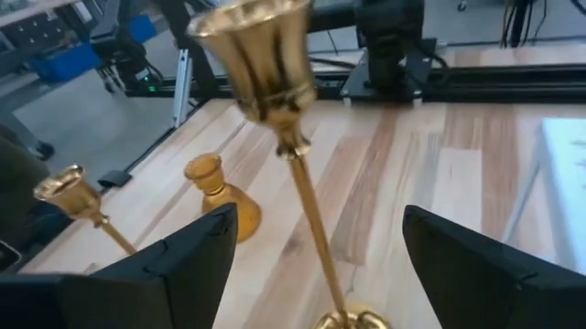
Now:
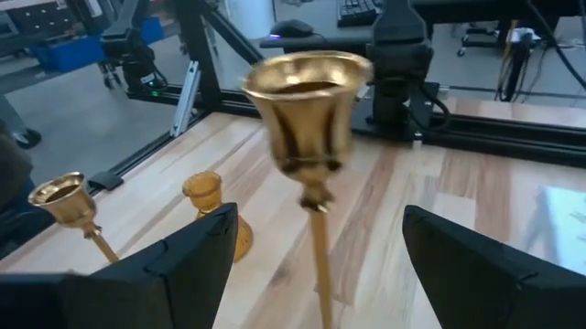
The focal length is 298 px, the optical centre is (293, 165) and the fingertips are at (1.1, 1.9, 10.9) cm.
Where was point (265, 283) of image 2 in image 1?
[278, 255]
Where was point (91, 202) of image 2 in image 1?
[94, 193]
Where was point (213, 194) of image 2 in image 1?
[215, 174]
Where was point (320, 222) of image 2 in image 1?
[301, 168]
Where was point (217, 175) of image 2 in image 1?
[217, 156]
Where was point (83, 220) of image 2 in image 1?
[90, 210]
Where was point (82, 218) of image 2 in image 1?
[88, 209]
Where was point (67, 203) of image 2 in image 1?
[70, 195]
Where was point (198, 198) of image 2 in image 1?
[201, 180]
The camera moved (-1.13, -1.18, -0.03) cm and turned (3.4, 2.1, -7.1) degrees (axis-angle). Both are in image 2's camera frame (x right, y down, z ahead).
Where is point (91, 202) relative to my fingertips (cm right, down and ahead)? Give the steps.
Same point in image 1: (94, 193)
Lens distortion: small
With the camera's turn undone = (94, 193) rotated by (-3.4, -2.1, 7.1) degrees = (74, 186)
Shift in x = 74 - 91 = -17 px
Pixels from centre = 74 - 293 = -219 px
Depth = (focal length * move right - pixels from centre * move ahead) / shift = (298 * (-1.13) - (-219) * (-0.03)) / (-17) = (-336.74 - 6.57) / (-17) = -343.31 / (-17) = 20.2 cm
Right of the camera: about -13.9 cm
Down from the camera: about 2.5 cm
Offset = (right, down, depth) - fingertips = (-13.9, 2.5, 20.2) - (1.1, 1.9, 10.9) = (-15.0, 0.6, 9.3) cm
Between the fingers? no
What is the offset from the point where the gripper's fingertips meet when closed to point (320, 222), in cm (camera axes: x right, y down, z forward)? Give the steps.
Same point in image 1: (301, 168)
Lens distortion: small
With the camera's turn undone = (301, 168) rotated by (-3.4, -2.1, 7.1) degrees = (289, 186)
Shift in y = 186 - 222 = -36 px
Pixels from centre = 186 - 165 = 21 px
Depth = (focal length * move down - pixels from centre * move ahead) / shift = (298 * (-1.18) - 21 * (-0.03)) / (-36) = (-351.64 - (-0.63)) / (-36) = -351.01 / (-36) = 9.8 cm
Right of the camera = (x - centre x) * depth / focal length = (320 - 293) * 9.8 / 298 = 0.9 cm
Down from the camera = (y - centre y) * depth / focal length = (222 - 165) * 9.8 / 298 = 1.9 cm
Offset = (right, down, depth) - fingertips = (0.9, 1.9, 9.8) - (1.1, 1.9, 10.9) = (-0.2, 0.0, -1.1) cm
Between the fingers? yes
